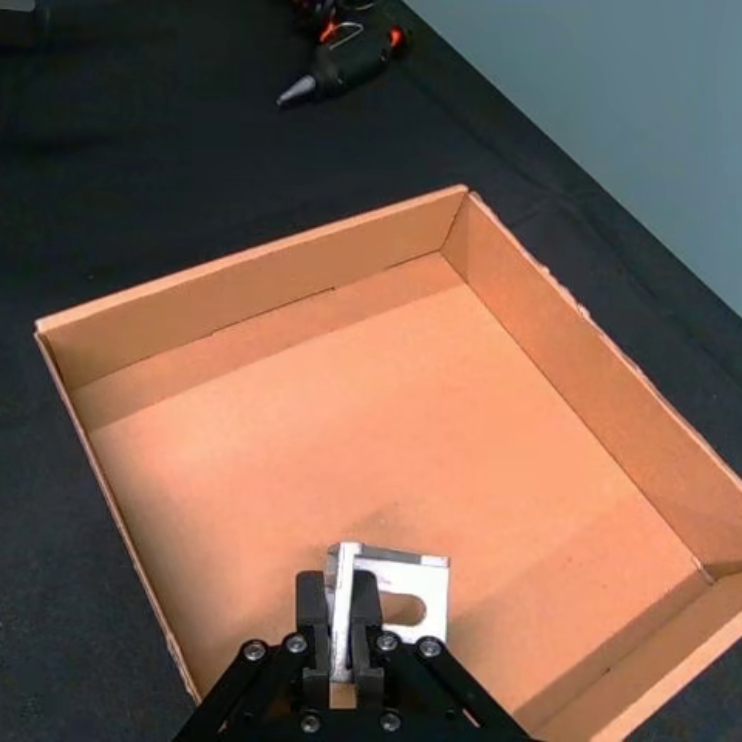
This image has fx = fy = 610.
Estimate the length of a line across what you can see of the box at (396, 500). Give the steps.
True span ~ 20.7 cm
Opposite edges: (153, 605), (653, 390)
Span in pixels = sqrt((653 - 153)**2 + (605 - 390)**2) = 544 px
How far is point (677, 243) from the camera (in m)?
0.360
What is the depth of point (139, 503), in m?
0.225
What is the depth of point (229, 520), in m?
0.226
